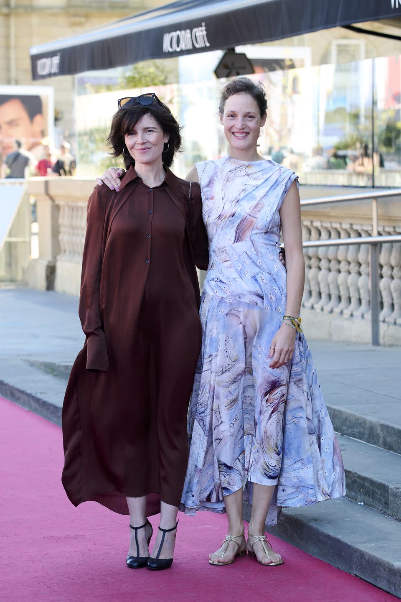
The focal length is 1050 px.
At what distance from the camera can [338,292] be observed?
8727 mm

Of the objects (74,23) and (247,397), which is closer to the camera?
(247,397)

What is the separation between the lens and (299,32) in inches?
282

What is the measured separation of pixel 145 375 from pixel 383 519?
120 centimetres

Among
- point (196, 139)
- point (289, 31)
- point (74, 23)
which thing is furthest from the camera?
point (74, 23)

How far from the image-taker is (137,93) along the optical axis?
1356 cm

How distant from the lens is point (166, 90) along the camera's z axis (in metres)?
12.8

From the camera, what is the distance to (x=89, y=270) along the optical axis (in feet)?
13.4

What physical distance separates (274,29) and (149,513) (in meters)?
4.36

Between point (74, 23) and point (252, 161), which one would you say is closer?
point (252, 161)

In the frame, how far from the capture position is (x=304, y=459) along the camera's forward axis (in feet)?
13.5

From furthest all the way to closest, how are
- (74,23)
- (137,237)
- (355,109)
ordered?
1. (74,23)
2. (355,109)
3. (137,237)

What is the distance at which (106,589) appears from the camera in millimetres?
3975

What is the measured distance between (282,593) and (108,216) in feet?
5.14

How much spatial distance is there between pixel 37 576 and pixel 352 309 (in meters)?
4.82

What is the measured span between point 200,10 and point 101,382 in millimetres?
5188

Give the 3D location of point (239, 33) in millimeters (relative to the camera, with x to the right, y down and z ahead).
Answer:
(298, -2036, 8039)

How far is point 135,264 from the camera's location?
13.3 ft

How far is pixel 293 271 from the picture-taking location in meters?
4.05

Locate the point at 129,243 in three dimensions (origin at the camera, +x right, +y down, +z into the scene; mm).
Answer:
(-273, -220, 4039)

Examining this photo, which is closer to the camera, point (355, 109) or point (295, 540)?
point (295, 540)

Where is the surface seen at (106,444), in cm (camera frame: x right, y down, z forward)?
(-37, 57, 417)

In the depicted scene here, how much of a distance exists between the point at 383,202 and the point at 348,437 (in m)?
2.85
